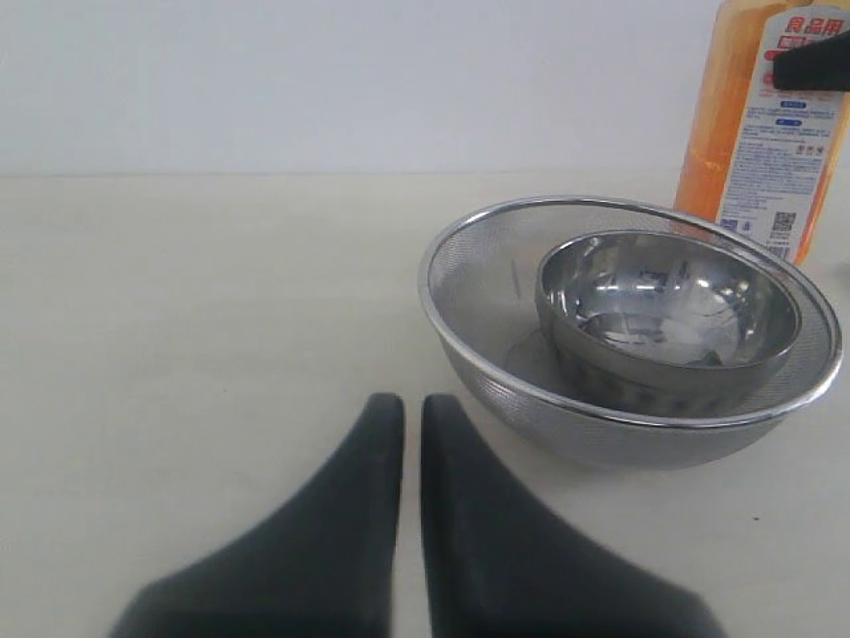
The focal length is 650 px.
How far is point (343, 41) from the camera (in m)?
0.589
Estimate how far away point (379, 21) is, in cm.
58.5
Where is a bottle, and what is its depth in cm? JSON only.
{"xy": [765, 142], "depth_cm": 43.0}
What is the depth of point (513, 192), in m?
0.642
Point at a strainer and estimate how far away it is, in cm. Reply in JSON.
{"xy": [480, 265], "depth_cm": 43.3}
